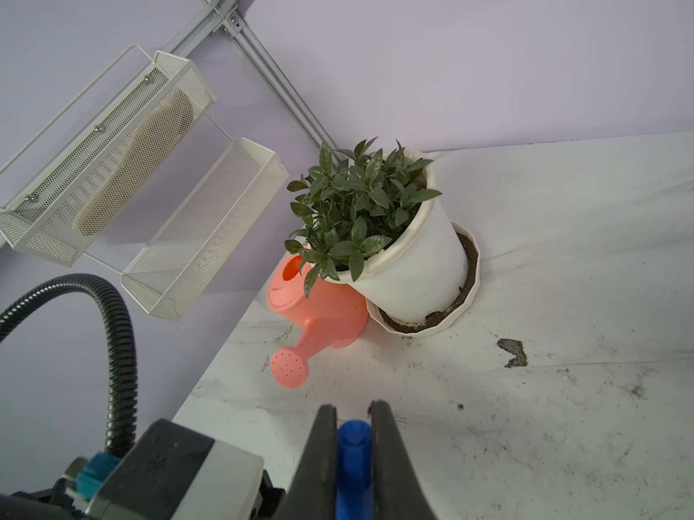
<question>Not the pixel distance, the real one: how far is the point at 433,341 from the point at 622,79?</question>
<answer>12.8 in</answer>
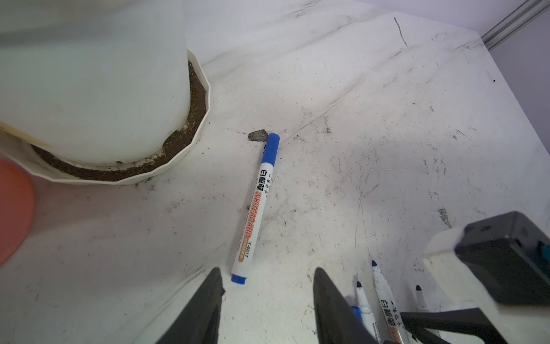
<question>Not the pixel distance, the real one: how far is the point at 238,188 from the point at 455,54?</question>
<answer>20.6 in</answer>
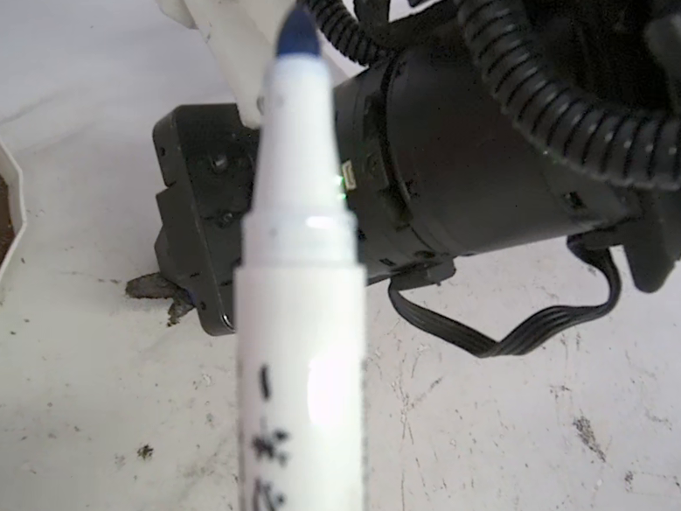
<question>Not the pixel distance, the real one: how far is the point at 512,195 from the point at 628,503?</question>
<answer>10.8 in</answer>
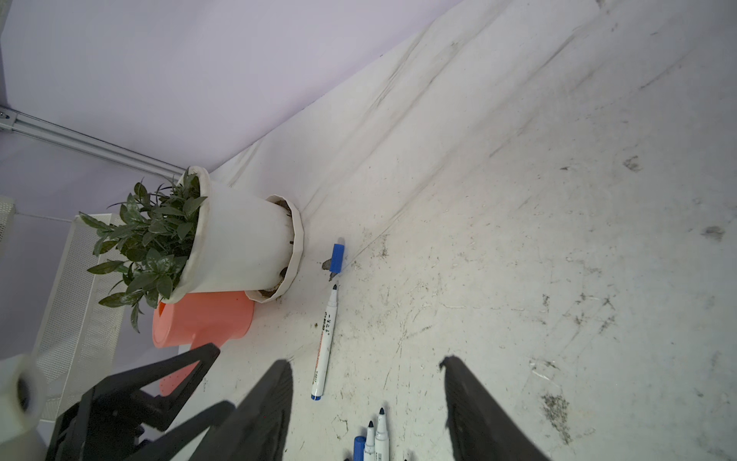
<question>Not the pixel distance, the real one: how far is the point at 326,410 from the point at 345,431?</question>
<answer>1.3 in</answer>
